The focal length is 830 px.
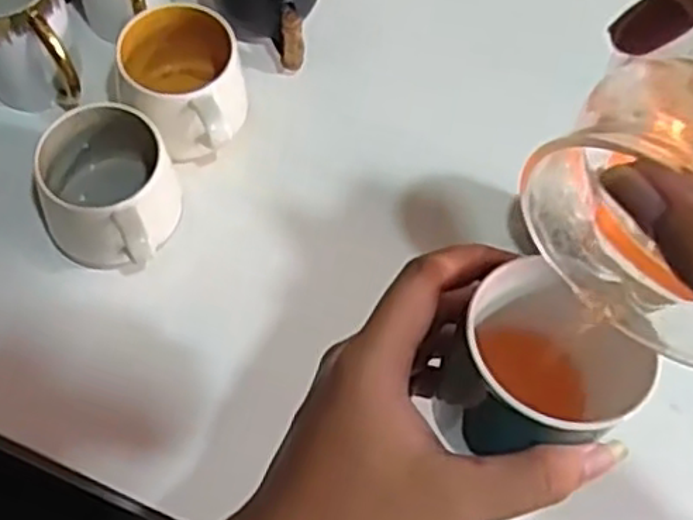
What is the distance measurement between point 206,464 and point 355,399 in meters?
0.220

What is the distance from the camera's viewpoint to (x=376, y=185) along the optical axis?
1.847ft

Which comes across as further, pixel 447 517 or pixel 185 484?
pixel 185 484

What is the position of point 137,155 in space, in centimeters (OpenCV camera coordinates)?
(-14.5, -7.2, 55.6)

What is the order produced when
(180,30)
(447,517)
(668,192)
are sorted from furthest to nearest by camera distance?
(180,30) > (447,517) > (668,192)

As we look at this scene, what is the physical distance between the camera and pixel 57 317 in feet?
1.712

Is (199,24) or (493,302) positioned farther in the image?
(199,24)

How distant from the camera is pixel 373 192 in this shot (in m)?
0.564

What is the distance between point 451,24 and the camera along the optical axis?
62.5cm

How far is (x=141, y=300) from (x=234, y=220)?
0.085 m

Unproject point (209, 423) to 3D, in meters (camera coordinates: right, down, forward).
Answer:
(-0.084, 0.098, 0.490)

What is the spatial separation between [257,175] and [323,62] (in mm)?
102

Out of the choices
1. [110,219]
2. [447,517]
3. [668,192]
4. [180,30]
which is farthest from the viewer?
[180,30]

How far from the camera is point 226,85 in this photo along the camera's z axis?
0.532m

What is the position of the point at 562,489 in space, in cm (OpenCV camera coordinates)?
(7.1, 7.8, 29.6)

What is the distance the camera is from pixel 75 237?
489mm

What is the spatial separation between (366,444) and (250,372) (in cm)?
22.3

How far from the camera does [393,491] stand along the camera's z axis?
29.3cm

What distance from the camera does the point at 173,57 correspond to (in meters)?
0.589

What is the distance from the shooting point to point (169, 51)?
0.585 m

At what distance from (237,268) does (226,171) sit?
0.075m

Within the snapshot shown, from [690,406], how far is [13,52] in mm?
471
